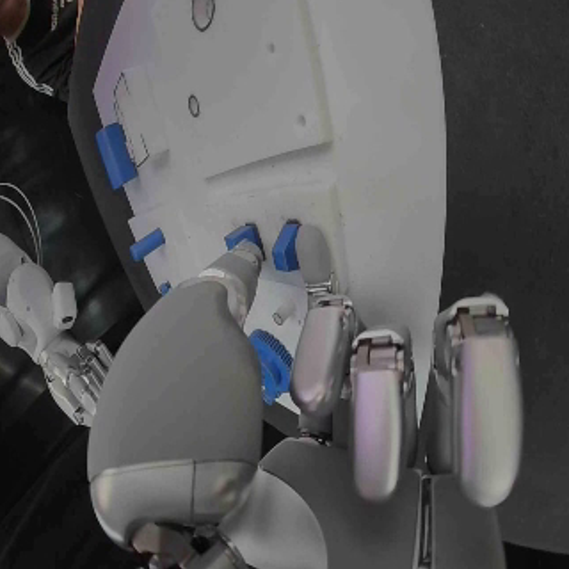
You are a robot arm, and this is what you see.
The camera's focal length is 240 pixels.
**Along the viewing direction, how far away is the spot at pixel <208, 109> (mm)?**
132 mm

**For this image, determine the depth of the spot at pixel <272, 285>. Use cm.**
18.0 cm

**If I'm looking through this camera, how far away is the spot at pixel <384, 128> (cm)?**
8.8 cm

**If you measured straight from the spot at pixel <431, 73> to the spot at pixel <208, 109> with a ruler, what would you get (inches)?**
4.8 in

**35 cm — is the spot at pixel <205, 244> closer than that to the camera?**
yes

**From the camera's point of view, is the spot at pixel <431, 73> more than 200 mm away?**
no

